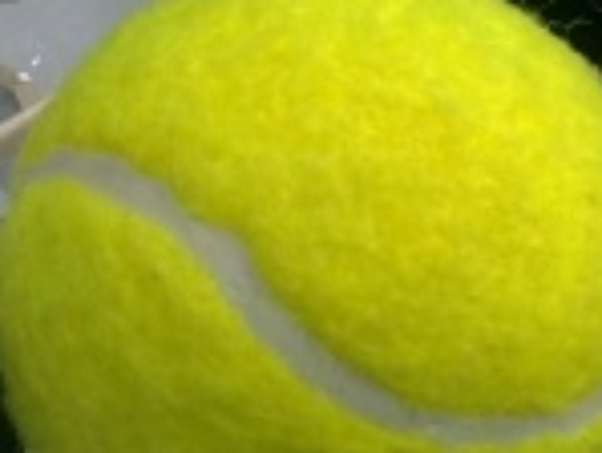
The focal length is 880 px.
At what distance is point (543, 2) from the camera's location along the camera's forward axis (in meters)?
1.623

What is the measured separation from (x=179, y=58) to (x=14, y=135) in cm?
10.8

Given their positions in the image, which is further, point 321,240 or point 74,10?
point 74,10

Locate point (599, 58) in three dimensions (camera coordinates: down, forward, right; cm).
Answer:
(-32.5, 173.6, 57.3)

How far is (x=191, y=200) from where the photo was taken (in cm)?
6.4

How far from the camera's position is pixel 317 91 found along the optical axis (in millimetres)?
65

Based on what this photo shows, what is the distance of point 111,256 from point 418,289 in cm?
2.3

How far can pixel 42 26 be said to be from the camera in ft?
1.516

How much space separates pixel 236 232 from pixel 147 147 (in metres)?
0.010

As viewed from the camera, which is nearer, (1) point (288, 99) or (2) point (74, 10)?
(1) point (288, 99)

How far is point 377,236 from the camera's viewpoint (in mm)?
62

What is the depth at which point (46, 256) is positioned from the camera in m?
0.071

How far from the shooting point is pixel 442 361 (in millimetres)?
62

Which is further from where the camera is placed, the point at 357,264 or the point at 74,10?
the point at 74,10

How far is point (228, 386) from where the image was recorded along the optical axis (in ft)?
0.205

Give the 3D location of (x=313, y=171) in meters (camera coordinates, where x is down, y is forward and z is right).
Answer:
(-0.004, 0.063, 0.001)

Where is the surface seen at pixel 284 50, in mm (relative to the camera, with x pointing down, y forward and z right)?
(-14, 68, -1)

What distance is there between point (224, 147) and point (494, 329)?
0.91 inches

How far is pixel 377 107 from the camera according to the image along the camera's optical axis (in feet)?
0.212
